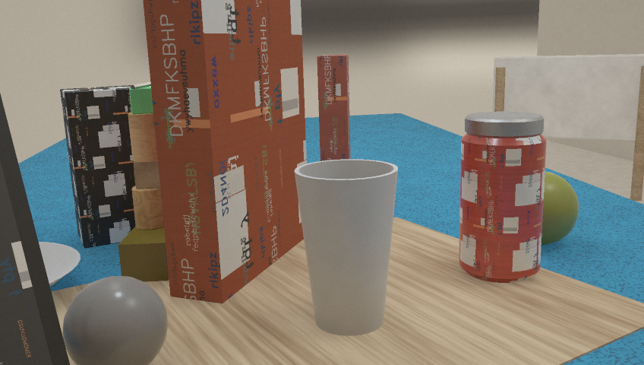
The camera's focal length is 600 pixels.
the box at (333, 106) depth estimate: 73 cm.
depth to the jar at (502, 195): 49 cm.
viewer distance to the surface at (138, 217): 57 cm.
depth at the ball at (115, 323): 35 cm.
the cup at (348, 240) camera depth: 40 cm.
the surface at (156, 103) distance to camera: 47 cm.
